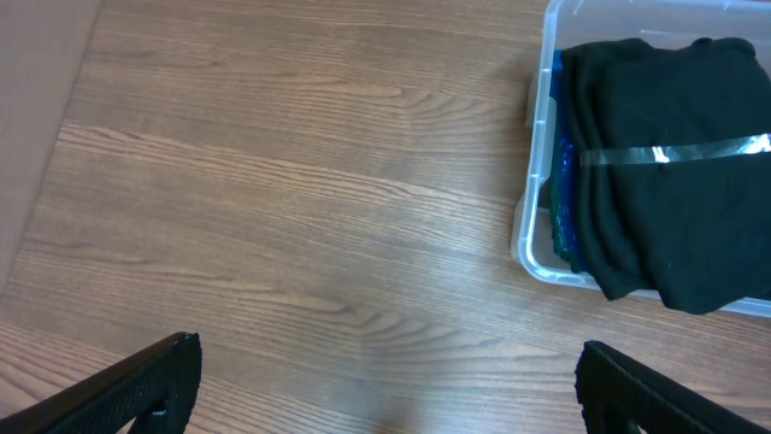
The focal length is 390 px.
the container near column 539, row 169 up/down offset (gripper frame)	down 40mm
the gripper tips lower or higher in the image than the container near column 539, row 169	lower
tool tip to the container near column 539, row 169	291mm
